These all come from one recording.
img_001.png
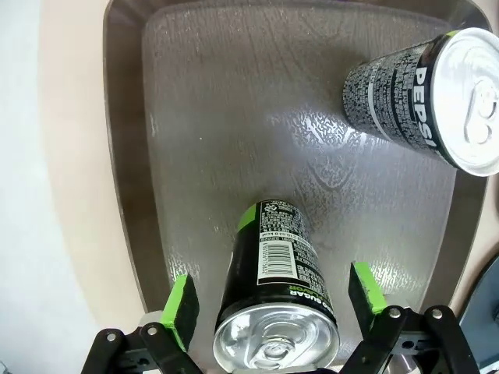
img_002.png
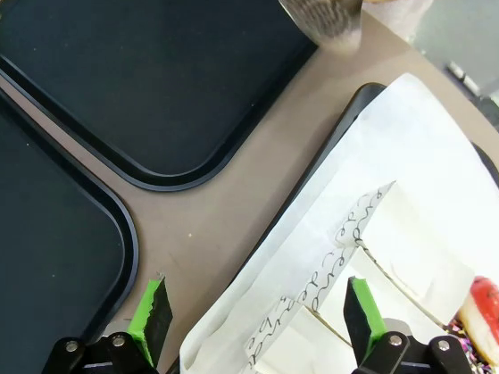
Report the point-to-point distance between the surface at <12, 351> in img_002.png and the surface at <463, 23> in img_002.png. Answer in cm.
As the crow flies, the surface at <12, 351> in img_002.png to the surface at <463, 23> in img_002.png is 168.0 cm.

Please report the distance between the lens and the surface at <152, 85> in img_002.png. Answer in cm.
Seen from the camera, the surface at <152, 85> in img_002.png lies at a depth of 22.1 cm.

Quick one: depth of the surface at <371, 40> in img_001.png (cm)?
The camera is separated from the surface at <371, 40> in img_001.png by 16.2 cm.

